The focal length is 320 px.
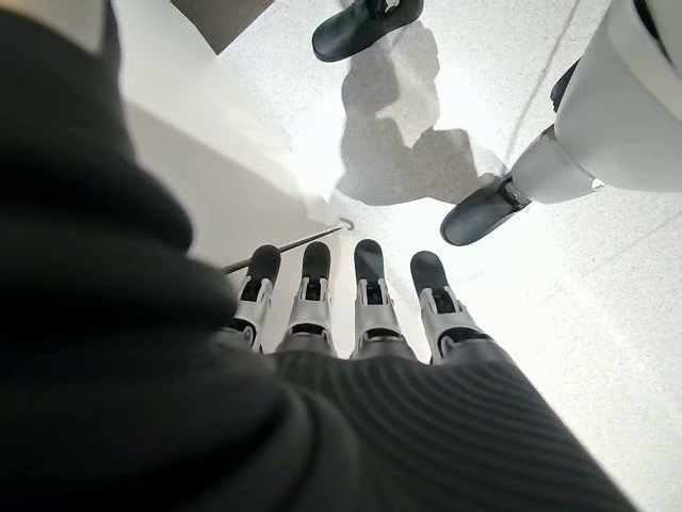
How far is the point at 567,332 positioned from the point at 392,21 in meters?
0.551

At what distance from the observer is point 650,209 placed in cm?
44.8

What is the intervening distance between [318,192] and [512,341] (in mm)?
415

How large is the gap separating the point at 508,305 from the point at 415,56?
1.394ft

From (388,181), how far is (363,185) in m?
0.041

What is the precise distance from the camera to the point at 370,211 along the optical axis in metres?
0.546

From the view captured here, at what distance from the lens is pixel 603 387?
0.502 m

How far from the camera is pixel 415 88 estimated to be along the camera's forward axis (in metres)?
0.495

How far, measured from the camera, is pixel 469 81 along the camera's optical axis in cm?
47.6

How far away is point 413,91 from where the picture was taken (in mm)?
496

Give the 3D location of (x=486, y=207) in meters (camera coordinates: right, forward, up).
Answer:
(0.257, 0.467, 0.075)

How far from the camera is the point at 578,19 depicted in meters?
0.430

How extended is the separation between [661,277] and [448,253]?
0.305 m

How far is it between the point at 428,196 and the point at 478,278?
160 mm

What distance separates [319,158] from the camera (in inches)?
21.60

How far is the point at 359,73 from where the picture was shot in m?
0.509

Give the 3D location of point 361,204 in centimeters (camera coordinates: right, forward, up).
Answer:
(8.4, 54.7, 9.3)

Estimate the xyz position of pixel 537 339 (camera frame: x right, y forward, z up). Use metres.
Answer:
(0.369, 0.516, -0.134)
